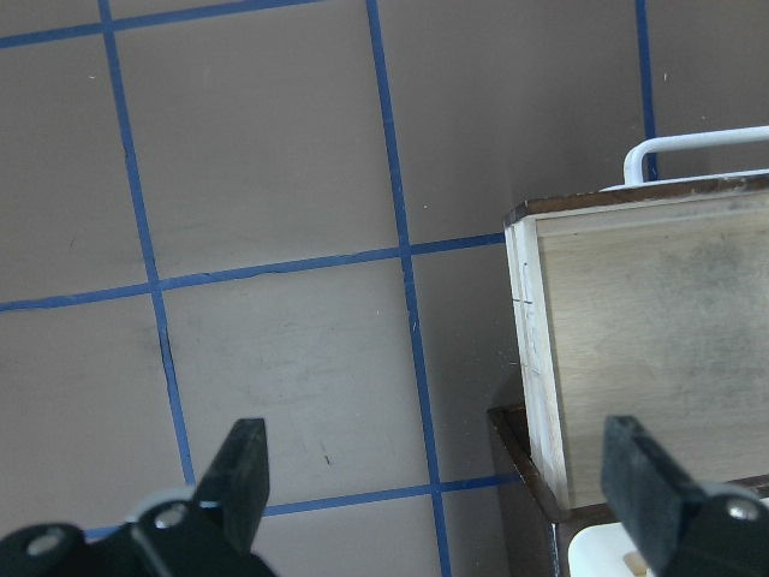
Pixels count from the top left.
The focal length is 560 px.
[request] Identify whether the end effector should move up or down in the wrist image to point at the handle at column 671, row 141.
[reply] up
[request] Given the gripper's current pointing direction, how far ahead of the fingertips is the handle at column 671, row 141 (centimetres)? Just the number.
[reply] 24.9
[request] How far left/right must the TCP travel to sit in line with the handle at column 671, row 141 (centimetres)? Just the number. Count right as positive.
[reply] 17.1
